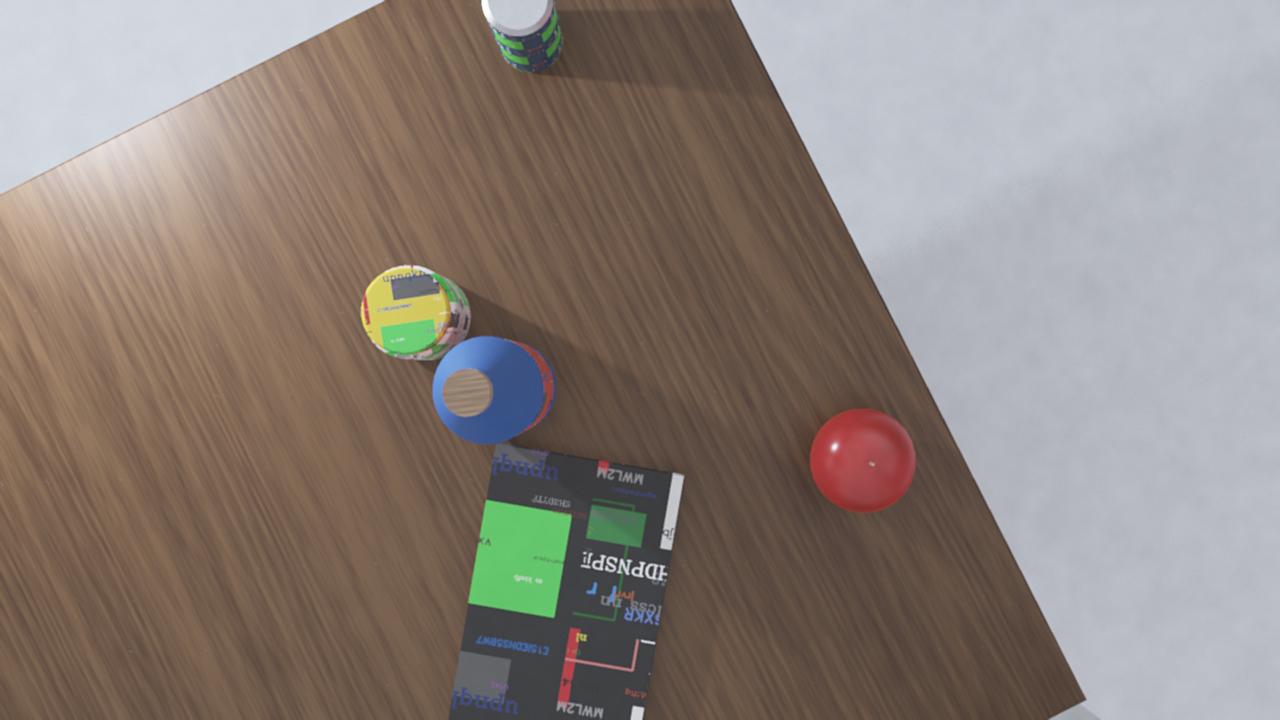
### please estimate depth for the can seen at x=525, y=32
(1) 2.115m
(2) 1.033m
2

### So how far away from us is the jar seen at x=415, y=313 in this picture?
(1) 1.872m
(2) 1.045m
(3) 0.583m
2

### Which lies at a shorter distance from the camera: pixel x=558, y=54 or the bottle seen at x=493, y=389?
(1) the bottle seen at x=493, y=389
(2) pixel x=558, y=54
1

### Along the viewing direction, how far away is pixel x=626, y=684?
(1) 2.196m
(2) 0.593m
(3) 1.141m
3

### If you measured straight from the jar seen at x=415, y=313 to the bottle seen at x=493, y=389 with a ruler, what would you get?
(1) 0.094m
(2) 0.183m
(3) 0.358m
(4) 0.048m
2

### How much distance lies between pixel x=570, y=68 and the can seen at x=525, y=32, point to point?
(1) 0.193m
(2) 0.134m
2

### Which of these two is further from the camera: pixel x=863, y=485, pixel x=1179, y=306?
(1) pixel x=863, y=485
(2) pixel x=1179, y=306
2

